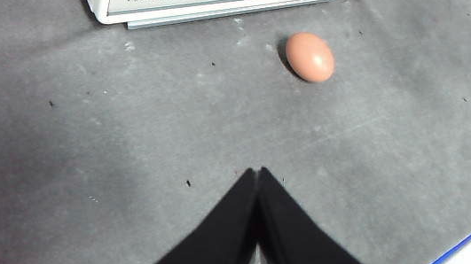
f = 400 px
Query: Which side would I find the thin blue strip near column 468, row 239 on relative to my fingers, left or right?
Result: right
Query: Should the arm shift up or down, in the image from its camera, to be aimed at the thin blue strip near column 468, row 239?
Result: down
